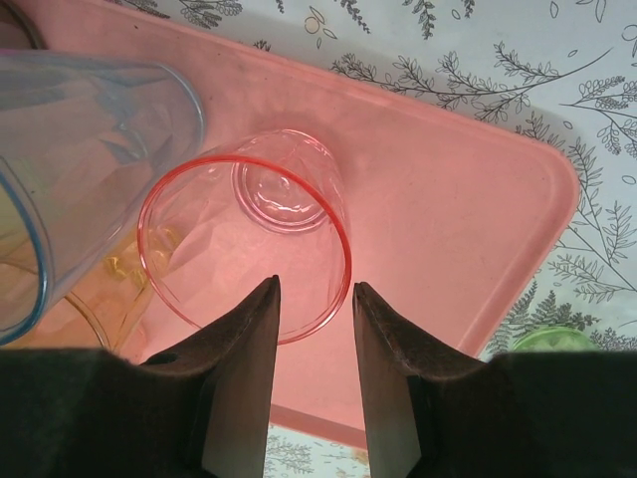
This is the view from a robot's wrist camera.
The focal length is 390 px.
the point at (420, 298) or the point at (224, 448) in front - the point at (224, 448)
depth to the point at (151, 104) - 6.5 inches
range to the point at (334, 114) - 8.1 inches
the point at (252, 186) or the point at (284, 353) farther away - the point at (284, 353)
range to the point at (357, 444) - 12.7 inches
